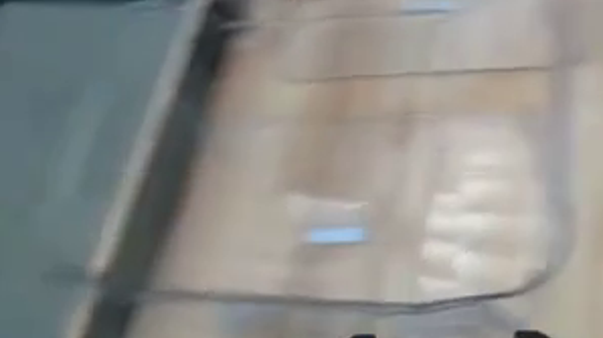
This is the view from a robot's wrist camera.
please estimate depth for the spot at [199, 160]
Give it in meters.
~0.473 meters

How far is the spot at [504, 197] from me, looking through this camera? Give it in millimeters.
~386 millimeters

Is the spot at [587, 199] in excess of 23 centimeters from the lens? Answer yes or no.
yes

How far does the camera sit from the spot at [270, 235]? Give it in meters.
~0.423 meters

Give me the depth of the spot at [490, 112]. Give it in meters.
~0.420 meters

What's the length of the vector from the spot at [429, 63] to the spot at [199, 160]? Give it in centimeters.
~17.3 centimeters

